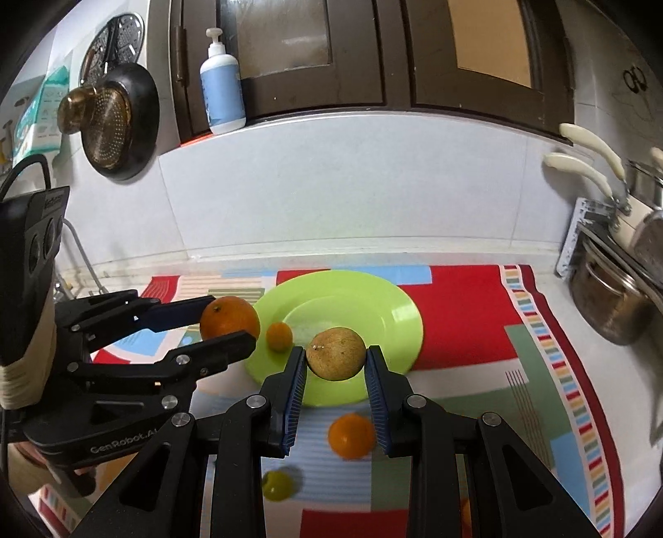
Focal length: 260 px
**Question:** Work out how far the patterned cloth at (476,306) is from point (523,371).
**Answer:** About 4.7 in.

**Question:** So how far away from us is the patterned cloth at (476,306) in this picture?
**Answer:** About 12.5 in.

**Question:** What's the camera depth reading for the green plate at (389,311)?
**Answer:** About 12.4 in.

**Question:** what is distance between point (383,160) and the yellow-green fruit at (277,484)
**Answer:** About 14.7 in.

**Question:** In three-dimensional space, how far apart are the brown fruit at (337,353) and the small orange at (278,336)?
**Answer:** About 7.3 in.

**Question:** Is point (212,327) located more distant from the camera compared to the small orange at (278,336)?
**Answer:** No.

